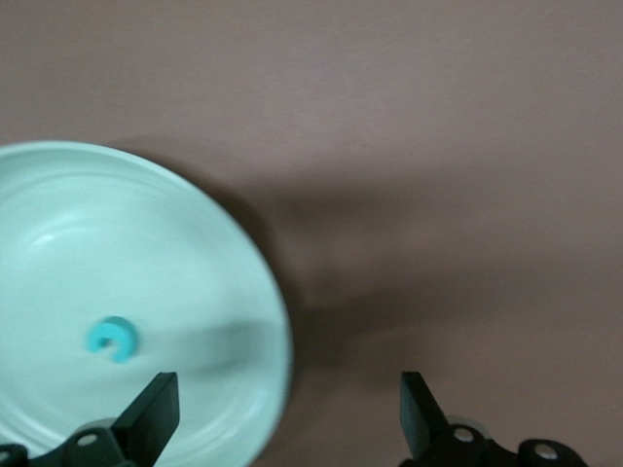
Would you say the spot at pixel x=489, y=23 lies more than 30 cm from where the camera is?
No
please estimate depth for the spot at pixel x=88, y=325
20.1 cm
Let me check the distance from the spot at pixel x=523, y=345 to the green plate at x=195, y=252.
18.3 cm
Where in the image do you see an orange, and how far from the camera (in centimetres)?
Not in the image
